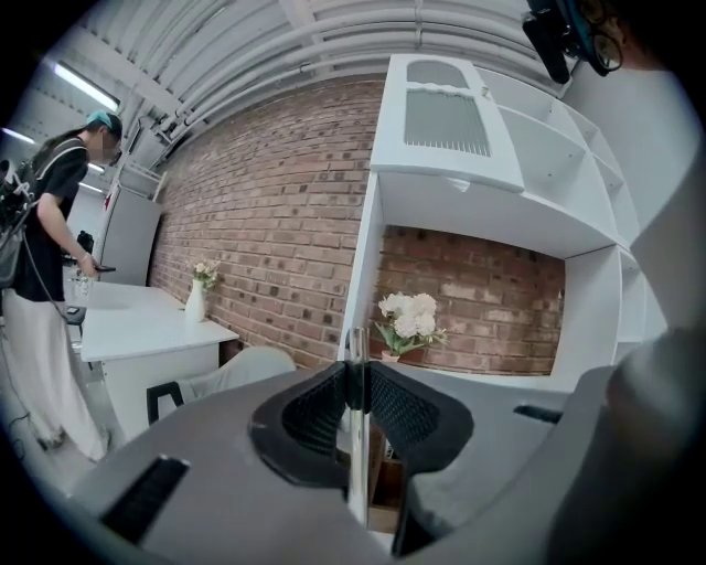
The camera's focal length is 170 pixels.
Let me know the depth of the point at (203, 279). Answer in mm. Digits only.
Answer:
636
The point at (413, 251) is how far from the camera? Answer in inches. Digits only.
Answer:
21.9
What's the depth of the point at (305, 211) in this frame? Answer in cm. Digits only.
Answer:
66.5
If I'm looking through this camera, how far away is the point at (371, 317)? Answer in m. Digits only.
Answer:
0.564
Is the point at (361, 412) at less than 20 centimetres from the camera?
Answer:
Yes.
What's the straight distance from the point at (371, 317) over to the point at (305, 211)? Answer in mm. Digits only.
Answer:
512
